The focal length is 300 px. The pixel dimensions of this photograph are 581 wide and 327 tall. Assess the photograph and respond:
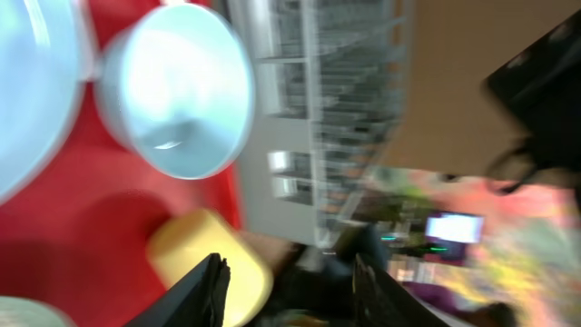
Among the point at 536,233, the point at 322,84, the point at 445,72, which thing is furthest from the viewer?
the point at 536,233

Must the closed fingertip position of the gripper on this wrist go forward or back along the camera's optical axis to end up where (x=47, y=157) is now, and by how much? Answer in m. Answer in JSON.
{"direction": "forward", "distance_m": 0.064}

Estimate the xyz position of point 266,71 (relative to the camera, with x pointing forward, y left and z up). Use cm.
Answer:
(26.1, 2.2, 8.2)

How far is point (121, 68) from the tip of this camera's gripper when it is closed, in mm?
146

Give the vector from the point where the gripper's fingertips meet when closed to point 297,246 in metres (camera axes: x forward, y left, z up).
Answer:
(0.421, -0.012, -0.110)

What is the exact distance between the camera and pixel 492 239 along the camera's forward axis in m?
2.078

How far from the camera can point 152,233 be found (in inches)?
9.74

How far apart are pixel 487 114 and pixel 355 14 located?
0.347m

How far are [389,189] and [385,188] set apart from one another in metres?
0.038

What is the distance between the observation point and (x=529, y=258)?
1.978 m

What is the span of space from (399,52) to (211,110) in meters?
0.505

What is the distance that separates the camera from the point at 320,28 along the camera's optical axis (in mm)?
433

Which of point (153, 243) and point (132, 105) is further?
point (153, 243)

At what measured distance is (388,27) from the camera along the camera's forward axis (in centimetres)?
59.5

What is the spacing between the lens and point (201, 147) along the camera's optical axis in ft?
0.829

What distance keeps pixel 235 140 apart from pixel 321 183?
98 millimetres

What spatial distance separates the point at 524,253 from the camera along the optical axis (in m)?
1.989

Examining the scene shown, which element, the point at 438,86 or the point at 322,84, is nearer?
the point at 322,84

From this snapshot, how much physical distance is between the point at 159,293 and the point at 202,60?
20.8cm

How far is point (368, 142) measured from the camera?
0.534m

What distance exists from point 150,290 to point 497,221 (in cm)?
239.3

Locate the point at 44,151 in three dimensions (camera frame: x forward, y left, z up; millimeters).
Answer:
(154, 131, 7)

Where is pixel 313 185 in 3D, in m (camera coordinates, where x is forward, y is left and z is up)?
(0.295, -0.023, -0.021)

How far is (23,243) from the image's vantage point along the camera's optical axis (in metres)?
0.168

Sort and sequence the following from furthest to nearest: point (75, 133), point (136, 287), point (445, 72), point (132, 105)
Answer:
point (445, 72)
point (136, 287)
point (132, 105)
point (75, 133)

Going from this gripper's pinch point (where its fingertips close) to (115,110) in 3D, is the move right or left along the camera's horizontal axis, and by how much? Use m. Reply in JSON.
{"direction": "left", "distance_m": 0.105}

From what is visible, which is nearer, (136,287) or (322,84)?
(136,287)
